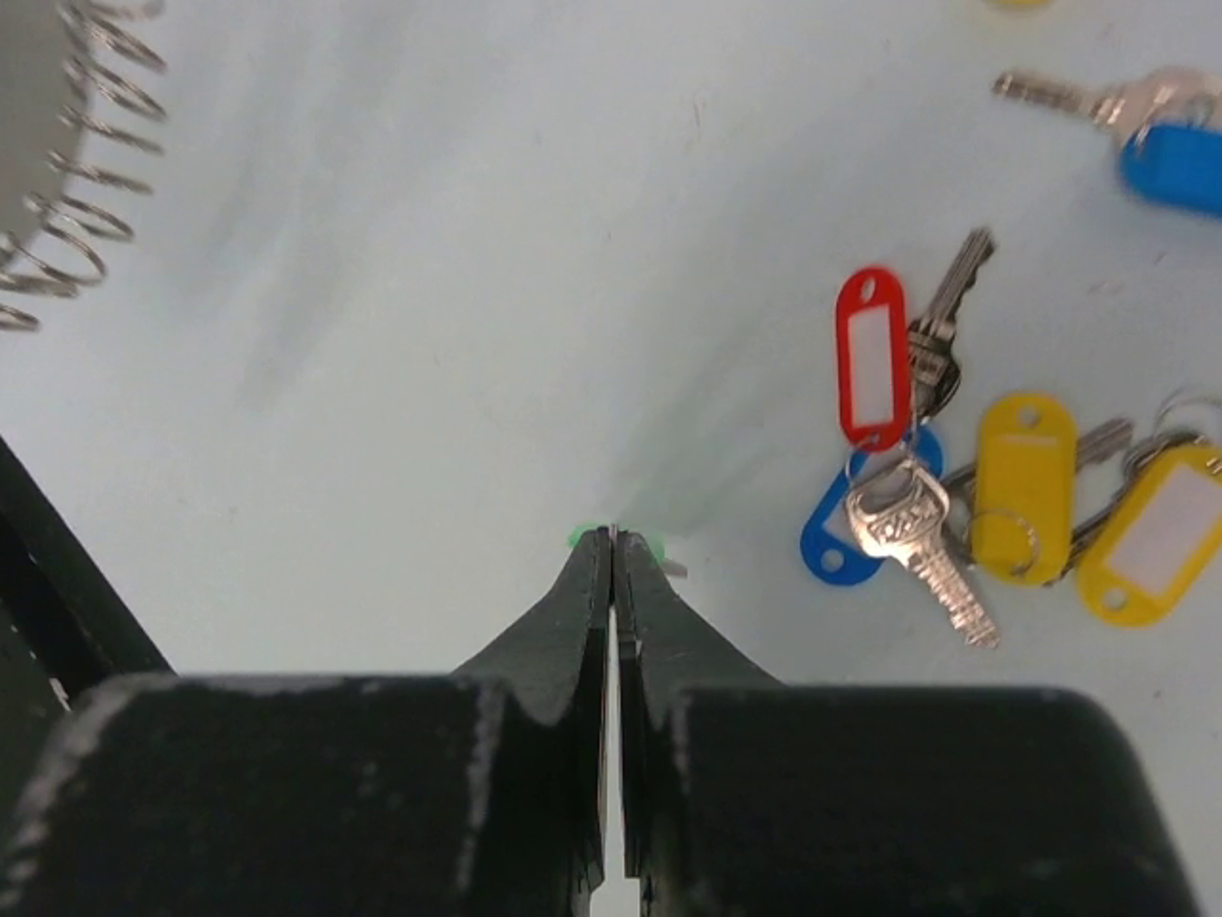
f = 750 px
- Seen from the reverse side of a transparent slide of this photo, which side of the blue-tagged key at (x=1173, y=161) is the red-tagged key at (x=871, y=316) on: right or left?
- Right
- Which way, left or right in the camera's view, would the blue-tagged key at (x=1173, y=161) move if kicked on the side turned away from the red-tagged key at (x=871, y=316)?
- Left
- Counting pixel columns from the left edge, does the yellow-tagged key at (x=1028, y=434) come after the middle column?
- Yes
